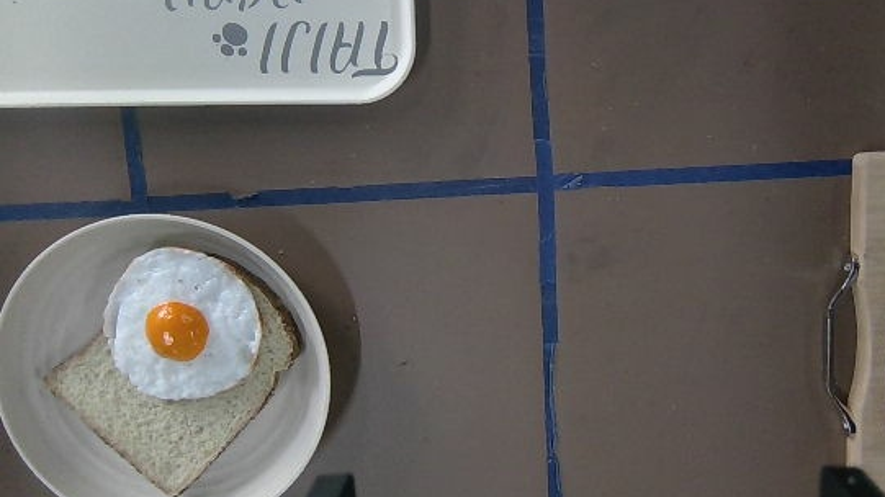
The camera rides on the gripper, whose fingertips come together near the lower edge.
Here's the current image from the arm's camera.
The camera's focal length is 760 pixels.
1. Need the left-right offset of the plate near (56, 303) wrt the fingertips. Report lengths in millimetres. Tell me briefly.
Just about 297 millimeters left.
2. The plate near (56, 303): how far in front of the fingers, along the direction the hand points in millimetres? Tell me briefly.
295 millimeters forward.
